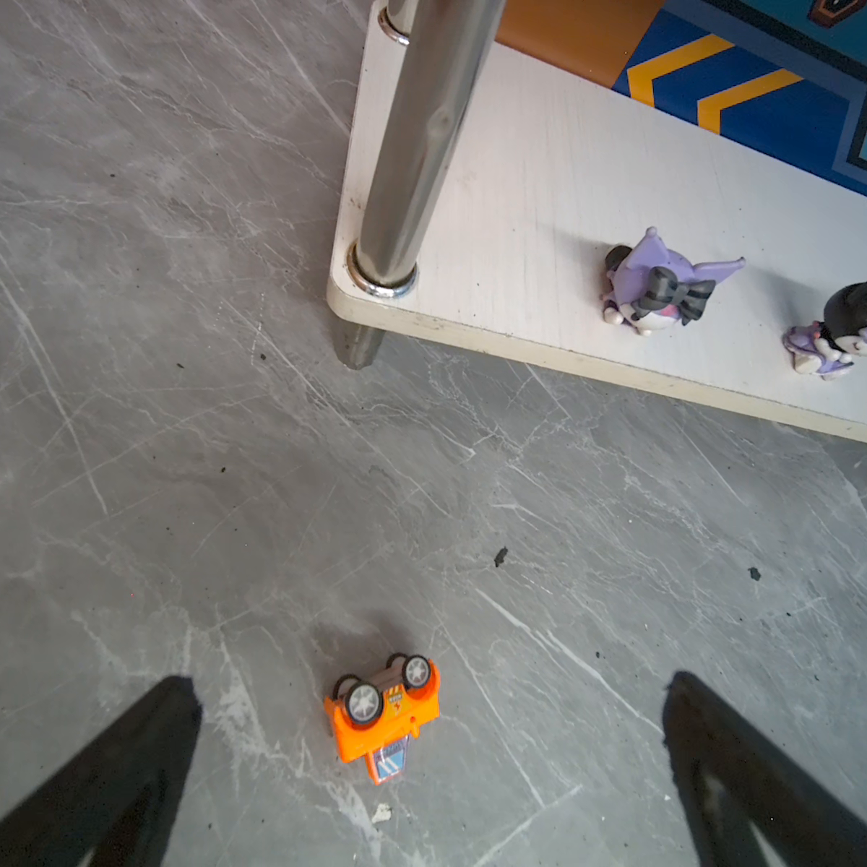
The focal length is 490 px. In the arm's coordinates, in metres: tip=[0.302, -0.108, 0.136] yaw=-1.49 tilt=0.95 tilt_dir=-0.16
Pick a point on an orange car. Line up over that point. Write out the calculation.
Orange car: pixel (384, 709)
Where the gripper would land: (338, 688)
Gap right in the picture ~ 0.018 m
Gap up in the picture ~ -0.006 m
Picture right, in the arm's axes = (cos(yaw), sin(yaw)) = (cos(-1.49), sin(-1.49)) = (0.081, -0.997)
Picture up, in the arm's axes = (-sin(yaw), cos(yaw)) = (0.997, 0.081)
Move = gap right * picture right + gap up * picture up = 0.018 * (0.081, -0.997) + (-0.006) * (0.997, 0.081) = (-0.005, -0.018) m
New position = tip + move = (0.302, -0.108) + (-0.005, -0.018) = (0.297, -0.126) m
Length of the move = sqrt((-0.005)**2 + (-0.018)**2) = 0.019 m
Lined up to begin with (within 0.02 m)? 0.019 < 0.02, so yes
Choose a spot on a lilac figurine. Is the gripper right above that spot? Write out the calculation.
Lilac figurine: pixel (654, 290)
Where the gripper would land: (338, 688)
Gap right in the picture ~ 0.105 m
Gap up in the picture ~ 0.137 m
Picture right, in the arm's axes = (cos(yaw), sin(yaw)) = (cos(-1.49), sin(-1.49)) = (0.081, -0.997)
Picture up, in the arm's axes = (-sin(yaw), cos(yaw)) = (0.997, 0.081)
Move = gap right * picture right + gap up * picture up = 0.105 * (0.081, -0.997) + 0.137 * (0.997, 0.081) = (0.145, -0.094) m
New position = tip + move = (0.302, -0.108) + (0.145, -0.094) = (0.447, -0.202) m
Length of the move = sqrt(0.145**2 + (-0.094)**2) = 0.173 m
Lined up (within 0.02 m)? 0.173 >= 0.02, so no
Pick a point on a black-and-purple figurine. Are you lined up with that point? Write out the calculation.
Black-and-purple figurine: pixel (857, 318)
Where the gripper would land: (338, 688)
Gap right in the picture ~ 0.228 m
Gap up in the picture ~ 0.149 m
Picture right, in the arm's axes = (cos(yaw), sin(yaw)) = (cos(-1.49), sin(-1.49)) = (0.081, -0.997)
Picture up, in the arm's axes = (-sin(yaw), cos(yaw)) = (0.997, 0.081)
Move = gap right * picture right + gap up * picture up = 0.228 * (0.081, -0.997) + 0.149 * (0.997, 0.081) = (0.167, -0.215) m
New position = tip + move = (0.302, -0.108) + (0.167, -0.215) = (0.469, -0.323) m
Length of the move = sqrt(0.167**2 + (-0.215)**2) = 0.272 m
Lined up (within 0.02 m)? 0.272 >= 0.02, so no
